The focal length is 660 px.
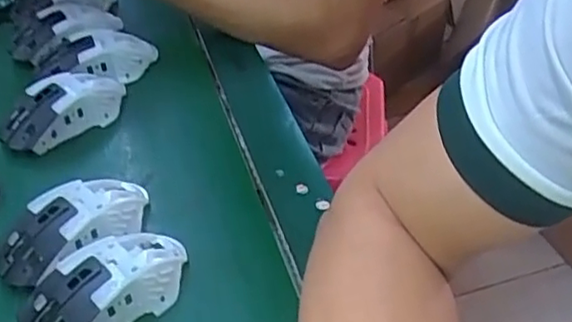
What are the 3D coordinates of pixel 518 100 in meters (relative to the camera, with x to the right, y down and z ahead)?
(0.104, -0.027, 0.293)

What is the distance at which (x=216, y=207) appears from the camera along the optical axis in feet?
1.676

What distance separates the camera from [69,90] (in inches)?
22.48

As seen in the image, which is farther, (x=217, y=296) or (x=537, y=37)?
(x=217, y=296)

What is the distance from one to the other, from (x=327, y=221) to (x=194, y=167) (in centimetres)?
18.0

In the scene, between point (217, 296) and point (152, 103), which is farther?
point (152, 103)

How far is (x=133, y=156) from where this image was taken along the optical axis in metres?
0.554

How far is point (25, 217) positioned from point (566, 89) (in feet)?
1.204

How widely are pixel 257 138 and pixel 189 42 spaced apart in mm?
171

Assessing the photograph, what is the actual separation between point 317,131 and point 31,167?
41.6 cm

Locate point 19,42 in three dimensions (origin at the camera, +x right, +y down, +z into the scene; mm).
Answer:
(-267, -118, 664)

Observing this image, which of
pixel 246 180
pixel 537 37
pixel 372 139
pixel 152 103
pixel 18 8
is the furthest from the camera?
pixel 372 139

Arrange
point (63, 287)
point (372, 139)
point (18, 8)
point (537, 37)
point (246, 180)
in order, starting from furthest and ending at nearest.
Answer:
point (372, 139)
point (18, 8)
point (246, 180)
point (63, 287)
point (537, 37)

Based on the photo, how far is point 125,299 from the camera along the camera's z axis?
42.6cm

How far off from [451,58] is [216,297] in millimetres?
1600

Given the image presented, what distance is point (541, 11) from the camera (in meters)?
0.281

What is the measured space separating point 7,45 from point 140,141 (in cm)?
22.2

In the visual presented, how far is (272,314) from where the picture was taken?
0.450 m

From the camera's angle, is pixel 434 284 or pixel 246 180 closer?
pixel 434 284

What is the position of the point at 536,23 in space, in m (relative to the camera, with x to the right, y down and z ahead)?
(0.108, -0.059, 0.283)

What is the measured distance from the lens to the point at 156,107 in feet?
1.948

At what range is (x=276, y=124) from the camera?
568 millimetres

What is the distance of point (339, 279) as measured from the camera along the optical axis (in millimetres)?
357
